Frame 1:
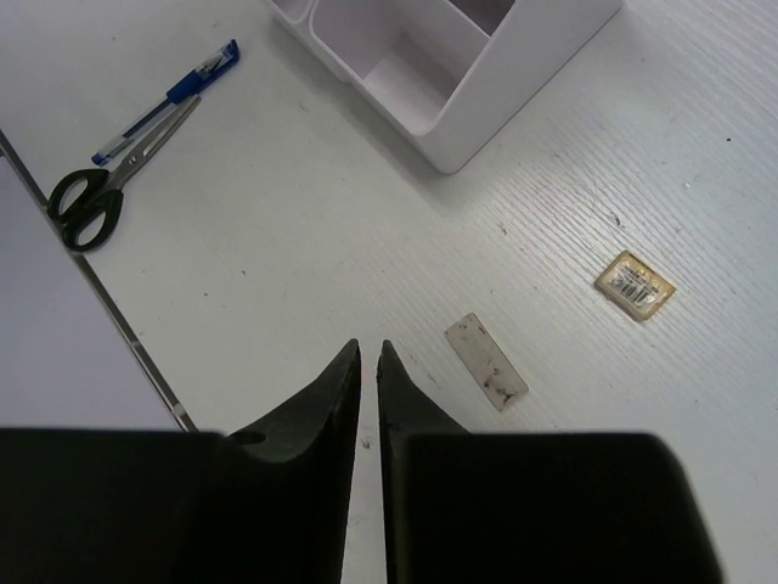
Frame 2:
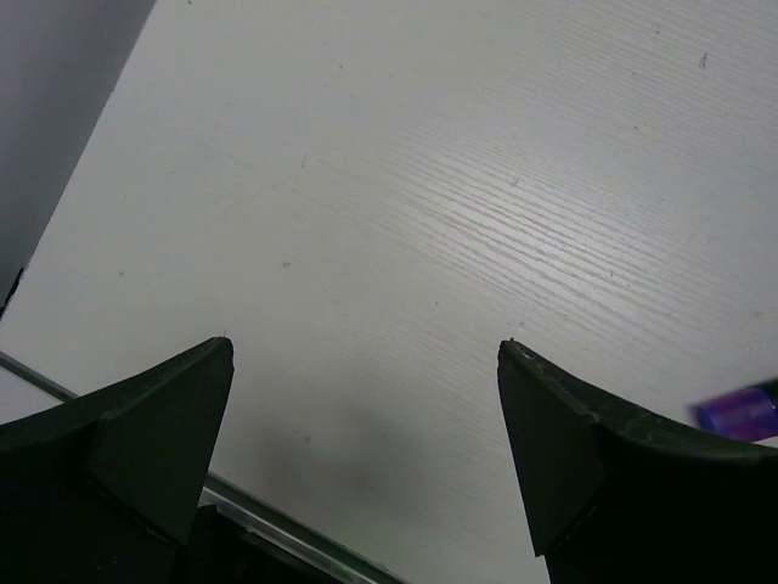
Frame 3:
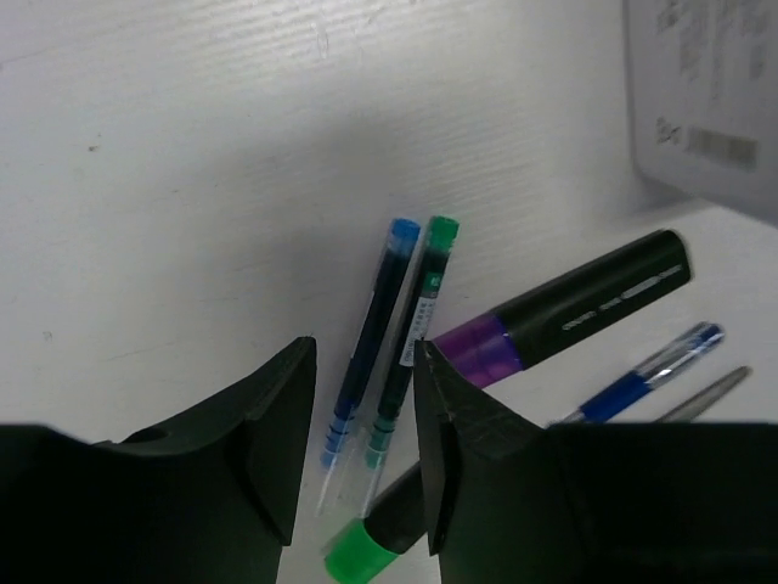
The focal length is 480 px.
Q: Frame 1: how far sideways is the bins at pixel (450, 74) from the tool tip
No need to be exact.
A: 42 mm to the right.
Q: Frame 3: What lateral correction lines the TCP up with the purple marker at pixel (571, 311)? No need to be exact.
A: 77 mm to the right.
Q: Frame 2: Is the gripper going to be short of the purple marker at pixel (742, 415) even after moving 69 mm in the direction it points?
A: No.
